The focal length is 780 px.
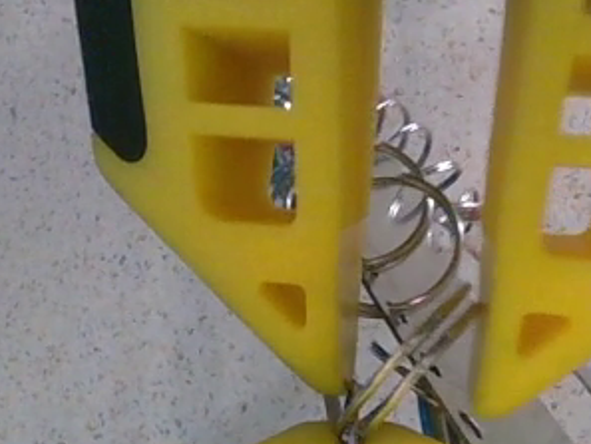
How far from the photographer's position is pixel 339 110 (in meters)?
0.072

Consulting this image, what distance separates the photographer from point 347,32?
71 millimetres

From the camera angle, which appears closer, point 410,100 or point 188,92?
point 188,92

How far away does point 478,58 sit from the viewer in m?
0.311

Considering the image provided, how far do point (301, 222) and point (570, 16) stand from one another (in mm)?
32

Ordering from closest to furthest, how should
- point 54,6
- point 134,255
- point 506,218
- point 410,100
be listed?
point 506,218 < point 410,100 < point 134,255 < point 54,6

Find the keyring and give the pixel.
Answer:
(408,184)

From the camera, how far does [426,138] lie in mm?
314

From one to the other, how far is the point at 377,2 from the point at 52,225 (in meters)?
0.345

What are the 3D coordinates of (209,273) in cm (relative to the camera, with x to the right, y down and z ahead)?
(-0.9, 0.5, 8.3)

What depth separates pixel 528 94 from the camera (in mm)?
68

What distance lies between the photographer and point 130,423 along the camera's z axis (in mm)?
368

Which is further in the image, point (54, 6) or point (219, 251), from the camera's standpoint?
point (54, 6)

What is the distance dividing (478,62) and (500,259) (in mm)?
251

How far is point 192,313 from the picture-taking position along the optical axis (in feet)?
1.183

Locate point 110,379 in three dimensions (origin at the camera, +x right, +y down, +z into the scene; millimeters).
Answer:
(-87, 74, 378)

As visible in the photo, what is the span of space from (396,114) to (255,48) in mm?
251

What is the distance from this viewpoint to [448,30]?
1.047ft
